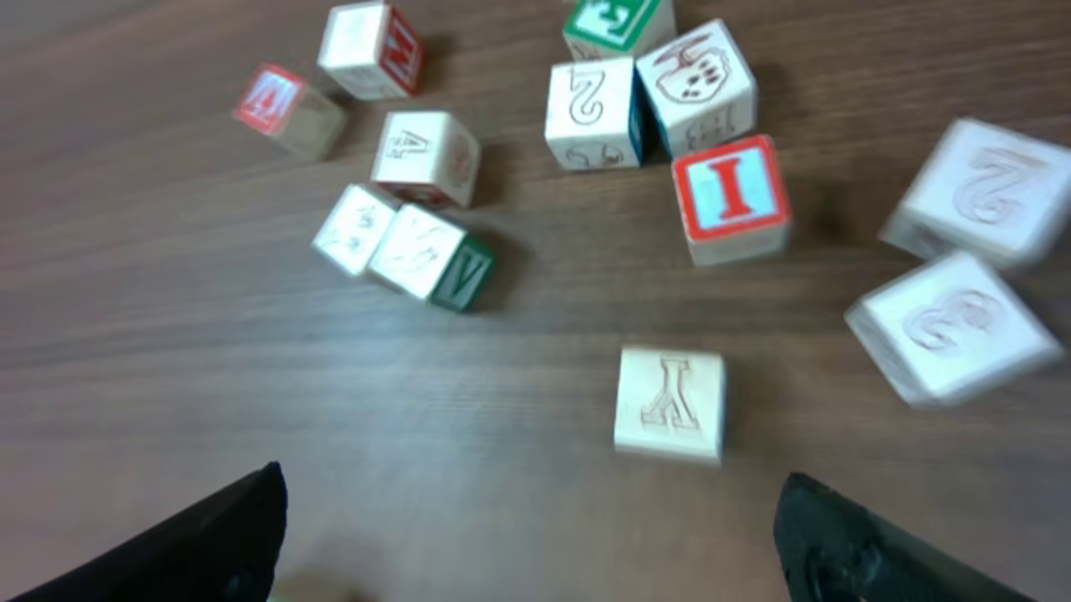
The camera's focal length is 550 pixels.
[request] With the gripper opened to 4.9 cm, will the green-faced cube at (429, 258) fit between the fingers? Write 1 for yes and 0 for no.
[reply] 1
[request] Quick question, how long is the green-faced cube at (429, 258)? Roughly is fine.
[reply] 4 cm.
[request] Who's farther from the camera here, the red-faced cube at (727, 178) or the green-faced cube at (429, 258)?
[reply] The green-faced cube.
[request] I need the actual distance from the green-faced cube at (429, 258) to the red-faced cube at (727, 178), not the on-screen one. Roughly is fine.
[reply] 11 cm.
